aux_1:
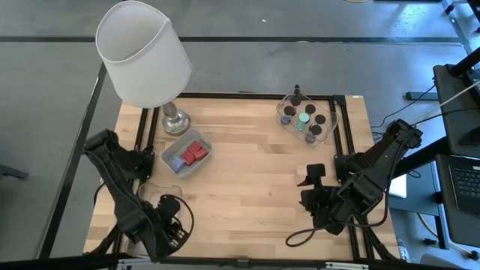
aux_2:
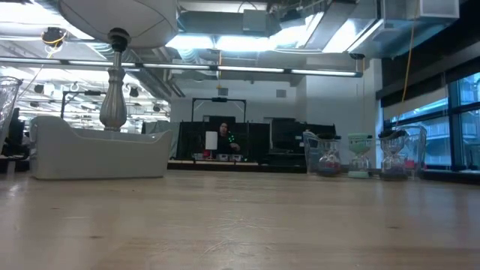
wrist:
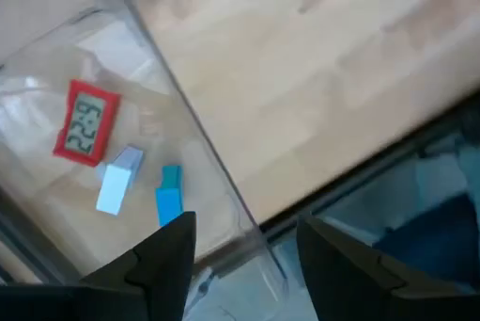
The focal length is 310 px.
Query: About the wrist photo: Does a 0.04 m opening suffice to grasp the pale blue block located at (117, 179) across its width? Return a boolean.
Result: true
